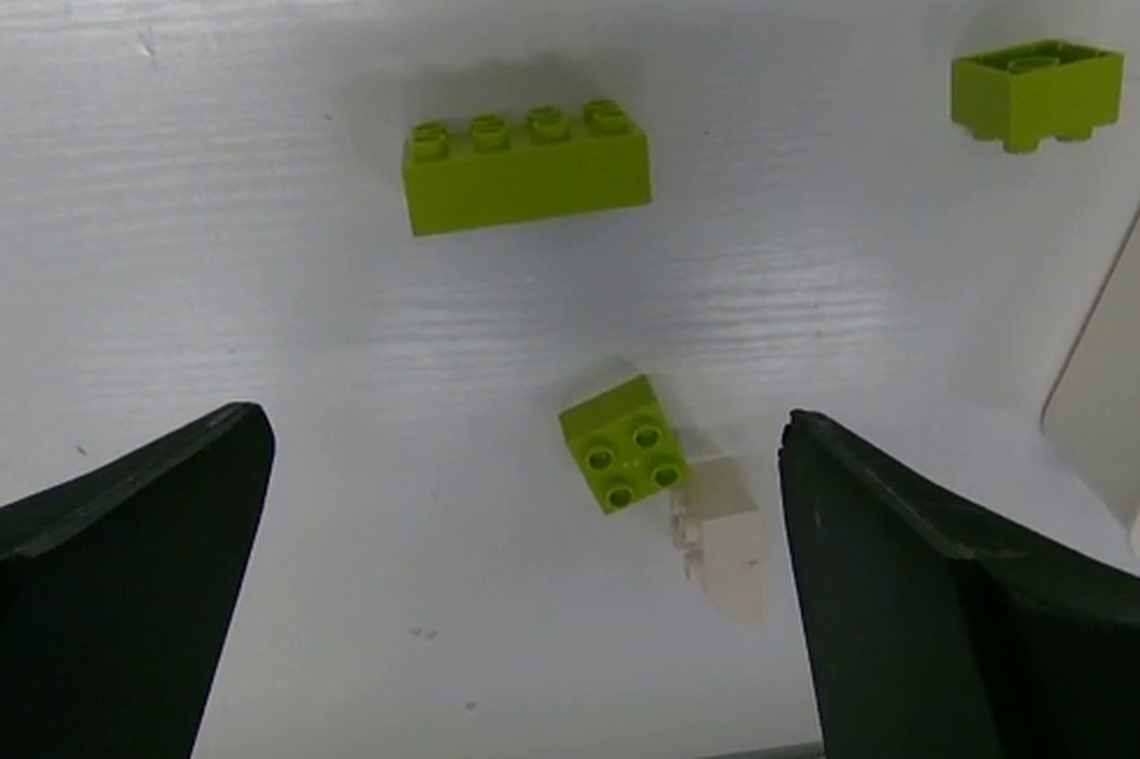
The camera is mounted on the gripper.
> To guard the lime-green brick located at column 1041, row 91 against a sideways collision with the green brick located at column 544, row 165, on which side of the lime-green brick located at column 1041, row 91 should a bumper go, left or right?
left
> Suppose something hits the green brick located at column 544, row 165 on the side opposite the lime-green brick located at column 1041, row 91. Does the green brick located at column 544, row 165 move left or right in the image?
right
